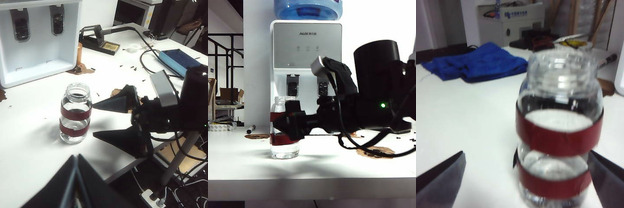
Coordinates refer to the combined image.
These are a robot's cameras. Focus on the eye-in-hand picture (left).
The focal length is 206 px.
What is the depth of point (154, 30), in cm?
92.7
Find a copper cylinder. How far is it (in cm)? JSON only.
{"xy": [79, 52], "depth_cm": 70.0}
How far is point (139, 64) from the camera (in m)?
0.75
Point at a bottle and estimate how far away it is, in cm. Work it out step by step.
Position in the image: (75, 114)
Opposite edges: (60, 112), (90, 114)
Apparent span = sqrt((90 - 60)**2 + (114 - 112)**2) = 30 px
True span ~ 6.0 cm
Distance = focal length * true span / apparent span = 206 * 6.0 / 30 = 41.2 cm
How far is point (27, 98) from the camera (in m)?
0.56
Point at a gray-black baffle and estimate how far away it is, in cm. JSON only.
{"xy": [57, 20], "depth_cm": 54.8}
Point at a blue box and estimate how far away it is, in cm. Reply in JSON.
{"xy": [181, 59], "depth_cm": 73.0}
